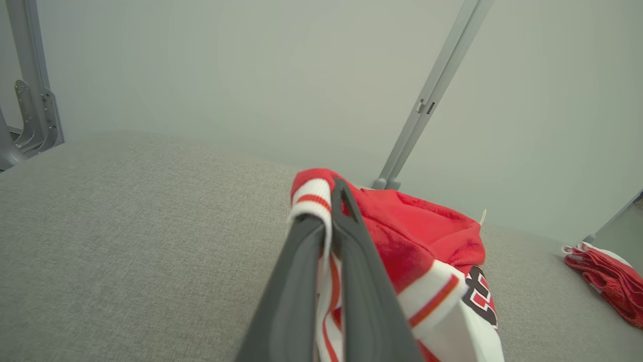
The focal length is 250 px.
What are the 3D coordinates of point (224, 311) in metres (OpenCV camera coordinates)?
(-0.075, 0.108, 0.187)

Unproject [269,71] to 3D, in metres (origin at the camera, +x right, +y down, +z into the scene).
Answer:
(-0.127, -0.246, 0.593)

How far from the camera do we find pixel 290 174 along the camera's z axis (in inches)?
15.52

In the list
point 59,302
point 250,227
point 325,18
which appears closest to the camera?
point 59,302

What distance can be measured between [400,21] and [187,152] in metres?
0.522

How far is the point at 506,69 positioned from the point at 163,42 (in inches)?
33.07

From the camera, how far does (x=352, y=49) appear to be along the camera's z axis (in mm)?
573

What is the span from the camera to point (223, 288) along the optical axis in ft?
0.659

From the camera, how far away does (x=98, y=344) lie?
0.148 m

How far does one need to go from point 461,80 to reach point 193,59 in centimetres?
66.5

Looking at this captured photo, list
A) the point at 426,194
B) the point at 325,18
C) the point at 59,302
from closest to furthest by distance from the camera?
the point at 59,302
the point at 325,18
the point at 426,194

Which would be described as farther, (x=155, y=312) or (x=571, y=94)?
(x=571, y=94)

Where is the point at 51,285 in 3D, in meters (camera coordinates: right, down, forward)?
(-0.195, 0.082, 0.165)

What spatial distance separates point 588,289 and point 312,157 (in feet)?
2.025

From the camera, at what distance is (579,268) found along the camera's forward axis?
0.394 meters

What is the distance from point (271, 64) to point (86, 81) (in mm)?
474

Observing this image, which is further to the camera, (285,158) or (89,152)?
(285,158)

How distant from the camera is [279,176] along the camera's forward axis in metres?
0.373

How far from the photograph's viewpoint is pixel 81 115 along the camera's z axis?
0.636 m

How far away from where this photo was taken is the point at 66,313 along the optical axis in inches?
6.09

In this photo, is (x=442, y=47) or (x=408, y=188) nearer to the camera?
(x=442, y=47)

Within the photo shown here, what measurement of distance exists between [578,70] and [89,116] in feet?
4.308

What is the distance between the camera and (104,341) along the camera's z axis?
0.150m
